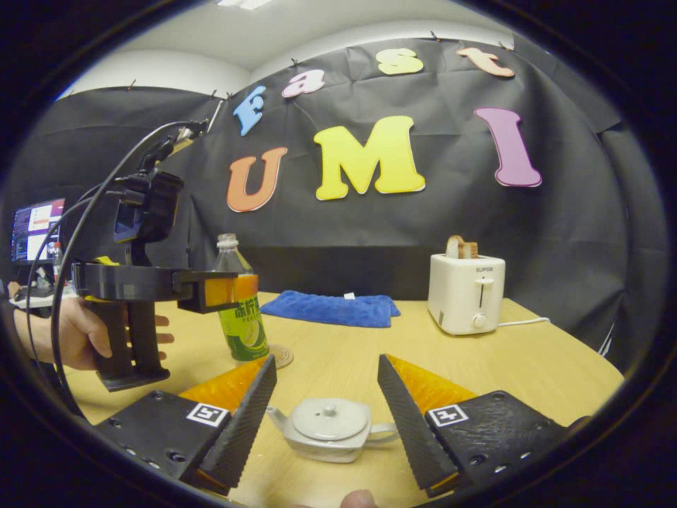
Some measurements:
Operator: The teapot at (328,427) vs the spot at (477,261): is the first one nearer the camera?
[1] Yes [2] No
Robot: [1] Yes
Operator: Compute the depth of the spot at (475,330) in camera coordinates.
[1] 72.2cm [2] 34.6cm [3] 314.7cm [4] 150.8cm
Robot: [2] 34.6cm
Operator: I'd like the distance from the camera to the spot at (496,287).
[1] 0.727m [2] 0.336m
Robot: [2] 0.336m
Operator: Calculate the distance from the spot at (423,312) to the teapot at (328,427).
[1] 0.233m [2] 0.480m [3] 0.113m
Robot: [2] 0.480m
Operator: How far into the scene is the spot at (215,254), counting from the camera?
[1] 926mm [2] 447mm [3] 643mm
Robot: [1] 926mm
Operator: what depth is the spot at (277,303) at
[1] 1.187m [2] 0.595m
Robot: [2] 0.595m
